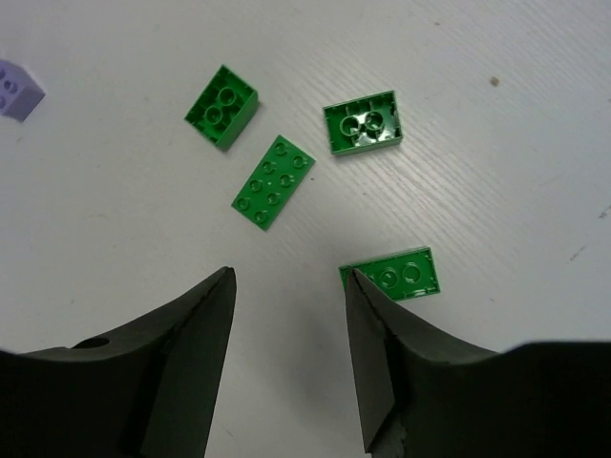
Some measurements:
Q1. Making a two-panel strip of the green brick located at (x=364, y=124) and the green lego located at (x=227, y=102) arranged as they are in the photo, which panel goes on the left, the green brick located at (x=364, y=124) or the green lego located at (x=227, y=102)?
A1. the green lego

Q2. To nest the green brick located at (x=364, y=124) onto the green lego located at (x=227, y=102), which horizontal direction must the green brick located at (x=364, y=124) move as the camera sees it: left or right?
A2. left

